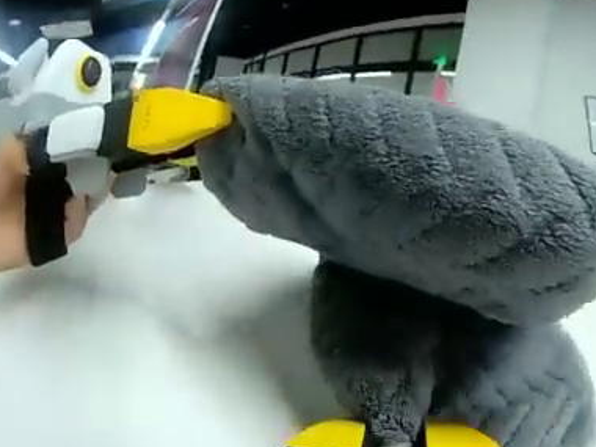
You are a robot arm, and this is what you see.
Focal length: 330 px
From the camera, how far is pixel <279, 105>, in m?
That's 0.129 m.
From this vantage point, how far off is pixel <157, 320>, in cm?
I'd say 19.1 cm.
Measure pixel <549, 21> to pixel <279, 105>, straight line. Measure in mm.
Approximately 2916 mm.
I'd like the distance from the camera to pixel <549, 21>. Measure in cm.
The depth is 169.6 cm.
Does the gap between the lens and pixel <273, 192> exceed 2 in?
yes
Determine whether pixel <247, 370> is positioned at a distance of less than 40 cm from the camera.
yes
